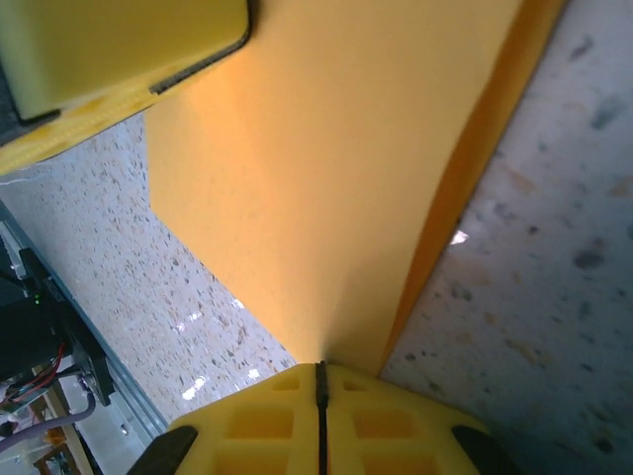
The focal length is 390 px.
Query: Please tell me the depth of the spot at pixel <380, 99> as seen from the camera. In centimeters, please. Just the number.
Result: 5.8
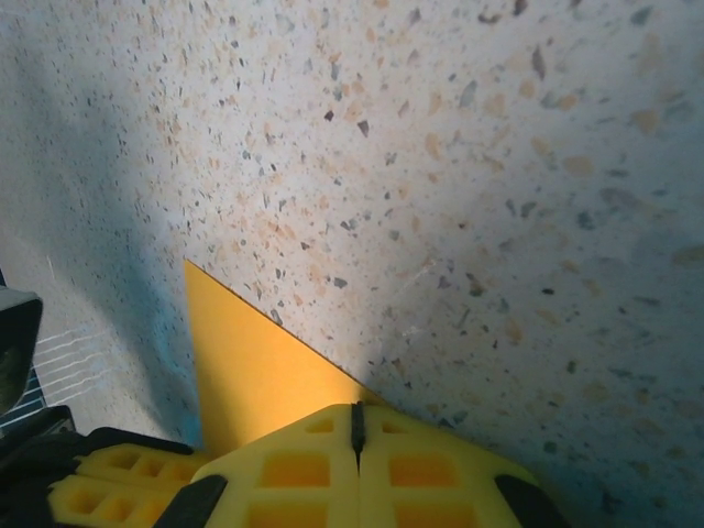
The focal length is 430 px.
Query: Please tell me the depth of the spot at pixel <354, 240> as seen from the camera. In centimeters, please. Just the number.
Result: 8.2
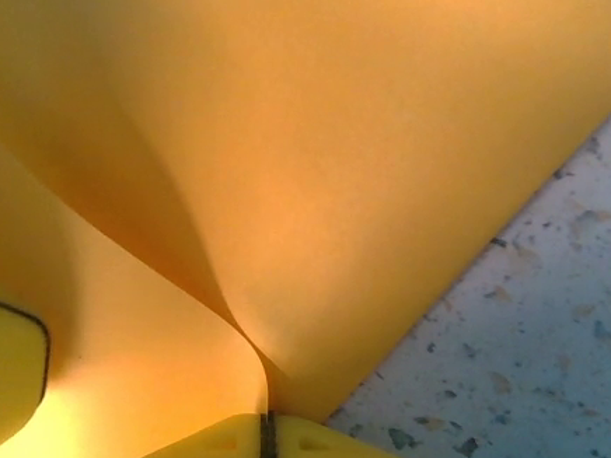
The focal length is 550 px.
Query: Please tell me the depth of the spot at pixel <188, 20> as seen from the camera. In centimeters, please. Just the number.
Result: 8.7
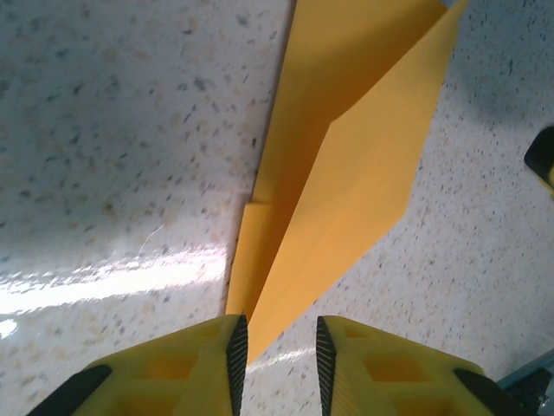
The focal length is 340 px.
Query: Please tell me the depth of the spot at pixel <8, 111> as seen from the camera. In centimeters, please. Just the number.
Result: 9.2
